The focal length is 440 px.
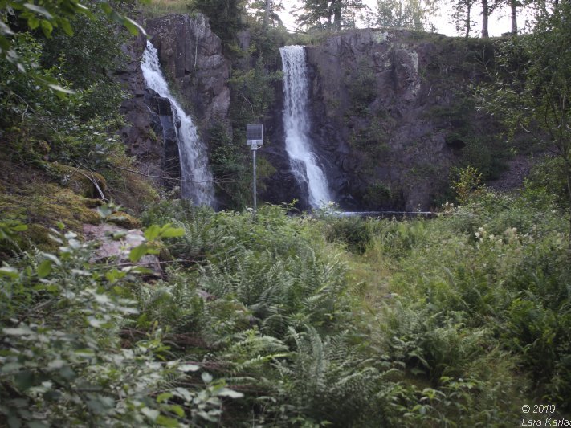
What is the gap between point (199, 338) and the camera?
335 cm

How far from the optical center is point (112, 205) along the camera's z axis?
7.11 ft

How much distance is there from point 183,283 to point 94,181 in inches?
112

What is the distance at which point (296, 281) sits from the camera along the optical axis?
200 inches

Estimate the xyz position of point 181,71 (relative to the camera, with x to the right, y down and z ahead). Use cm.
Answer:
(-478, -651, 2006)

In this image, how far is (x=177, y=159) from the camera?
16.6 m

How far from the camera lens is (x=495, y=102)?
8.03 meters

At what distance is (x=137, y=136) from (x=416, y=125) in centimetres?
1824

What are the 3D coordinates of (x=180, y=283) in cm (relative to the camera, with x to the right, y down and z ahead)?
(-94, 63, 392)

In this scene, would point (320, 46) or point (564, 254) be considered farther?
point (320, 46)

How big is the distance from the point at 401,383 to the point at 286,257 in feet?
9.55

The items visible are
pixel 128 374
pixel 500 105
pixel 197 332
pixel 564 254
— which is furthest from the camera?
pixel 500 105

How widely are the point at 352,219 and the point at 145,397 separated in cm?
1044

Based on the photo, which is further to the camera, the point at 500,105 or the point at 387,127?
the point at 387,127

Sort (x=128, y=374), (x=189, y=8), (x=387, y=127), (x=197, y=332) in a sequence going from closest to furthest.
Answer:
(x=128, y=374) < (x=197, y=332) < (x=189, y=8) < (x=387, y=127)

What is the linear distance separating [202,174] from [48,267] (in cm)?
1770

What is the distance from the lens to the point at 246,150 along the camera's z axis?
2193cm

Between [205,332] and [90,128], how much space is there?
15.2ft

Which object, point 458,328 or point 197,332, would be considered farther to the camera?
point 458,328

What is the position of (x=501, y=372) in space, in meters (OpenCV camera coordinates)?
(2.15, 1.58, 4.33)

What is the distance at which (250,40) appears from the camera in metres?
24.1

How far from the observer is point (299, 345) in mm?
3607

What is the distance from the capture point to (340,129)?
85.9 feet
